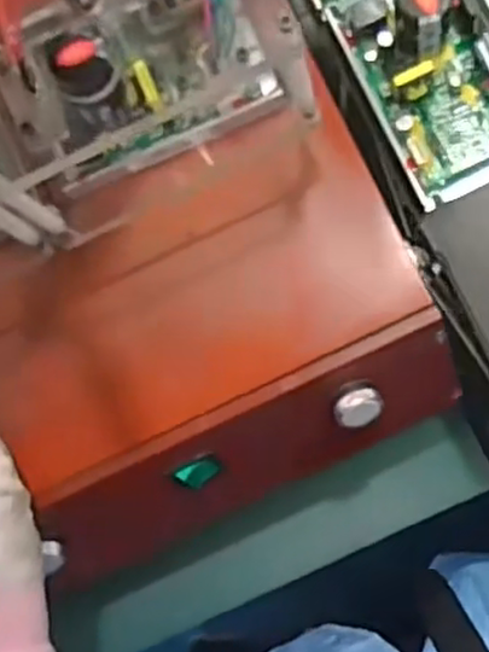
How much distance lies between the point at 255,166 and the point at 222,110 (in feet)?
0.114

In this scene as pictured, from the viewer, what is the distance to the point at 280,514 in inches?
22.91

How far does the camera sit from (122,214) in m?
0.474

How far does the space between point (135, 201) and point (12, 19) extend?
106 mm

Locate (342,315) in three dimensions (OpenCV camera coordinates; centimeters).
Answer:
(5.6, -0.5, 45.9)

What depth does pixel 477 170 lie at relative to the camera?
459 millimetres

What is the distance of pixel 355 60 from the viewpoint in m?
0.471

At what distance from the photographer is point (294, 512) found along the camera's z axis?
0.582m

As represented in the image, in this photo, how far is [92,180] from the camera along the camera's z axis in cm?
46.5

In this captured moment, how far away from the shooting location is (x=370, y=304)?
1.484 ft

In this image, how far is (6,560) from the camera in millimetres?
425

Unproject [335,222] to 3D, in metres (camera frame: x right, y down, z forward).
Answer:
(0.052, -0.057, 0.460)

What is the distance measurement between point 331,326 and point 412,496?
17.8 cm

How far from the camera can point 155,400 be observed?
469 millimetres

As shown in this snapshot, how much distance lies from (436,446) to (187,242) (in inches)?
9.03

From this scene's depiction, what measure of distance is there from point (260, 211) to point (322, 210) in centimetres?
3.7

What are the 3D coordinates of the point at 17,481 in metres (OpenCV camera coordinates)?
(-0.115, 0.081, 0.437)

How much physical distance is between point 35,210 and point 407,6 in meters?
0.215
